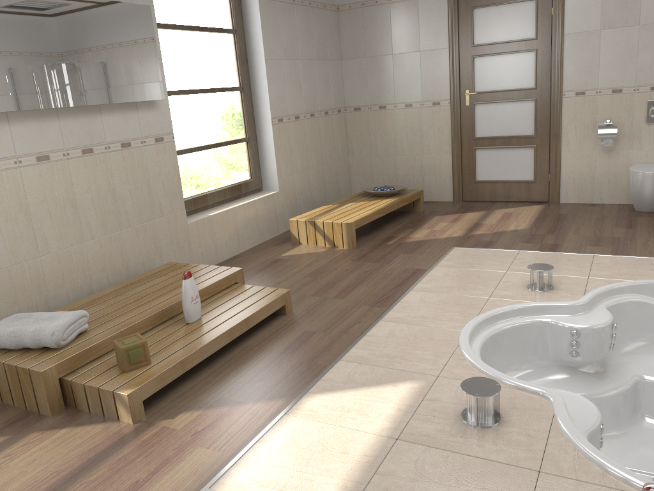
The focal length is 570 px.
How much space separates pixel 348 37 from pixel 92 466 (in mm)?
5202

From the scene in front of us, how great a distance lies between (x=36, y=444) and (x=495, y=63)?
5034 millimetres

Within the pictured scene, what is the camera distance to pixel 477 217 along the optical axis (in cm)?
533

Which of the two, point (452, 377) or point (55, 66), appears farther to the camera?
point (55, 66)

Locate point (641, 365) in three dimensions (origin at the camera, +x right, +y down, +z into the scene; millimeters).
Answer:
(1793, 683, 3229)

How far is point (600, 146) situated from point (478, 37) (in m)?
1.57

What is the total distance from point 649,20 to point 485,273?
2909mm

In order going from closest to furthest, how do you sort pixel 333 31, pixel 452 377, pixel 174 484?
1. pixel 174 484
2. pixel 452 377
3. pixel 333 31

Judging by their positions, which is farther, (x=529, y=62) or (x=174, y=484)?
(x=529, y=62)

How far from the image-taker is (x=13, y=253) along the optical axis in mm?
3049

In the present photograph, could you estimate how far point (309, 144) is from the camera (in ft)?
18.8

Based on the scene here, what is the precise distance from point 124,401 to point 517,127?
4.63m

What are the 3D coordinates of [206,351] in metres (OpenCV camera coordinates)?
(-0.58, 0.52, 2.75)

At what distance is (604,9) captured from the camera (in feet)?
16.3

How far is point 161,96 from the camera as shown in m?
3.83

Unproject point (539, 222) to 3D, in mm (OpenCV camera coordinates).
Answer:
(1862, -204, 4951)

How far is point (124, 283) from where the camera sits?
3525mm

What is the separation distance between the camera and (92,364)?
8.62ft

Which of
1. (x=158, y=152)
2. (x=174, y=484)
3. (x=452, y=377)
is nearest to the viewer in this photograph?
(x=174, y=484)

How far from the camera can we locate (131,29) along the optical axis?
141 inches

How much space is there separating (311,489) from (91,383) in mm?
1134

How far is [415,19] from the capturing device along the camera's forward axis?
5.76 meters

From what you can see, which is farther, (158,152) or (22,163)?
(158,152)
